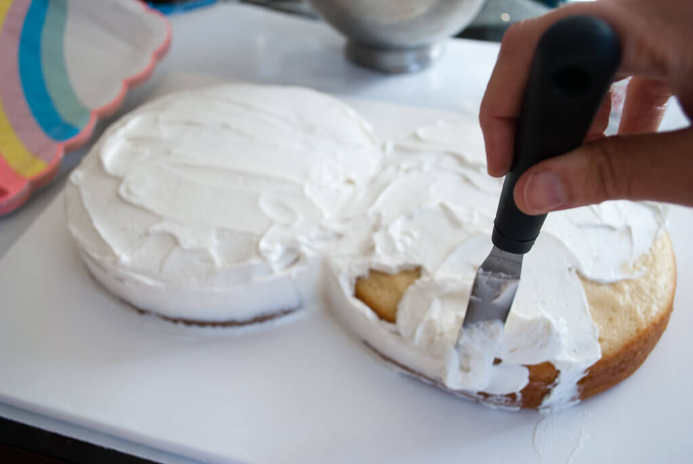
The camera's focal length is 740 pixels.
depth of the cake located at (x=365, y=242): 19.4 inches
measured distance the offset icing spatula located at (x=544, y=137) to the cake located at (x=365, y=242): 7.7 inches
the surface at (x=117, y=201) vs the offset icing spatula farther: the surface at (x=117, y=201)
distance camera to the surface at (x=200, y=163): 20.9 inches
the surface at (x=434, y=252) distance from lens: 18.7 inches
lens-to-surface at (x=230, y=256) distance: 18.7 inches
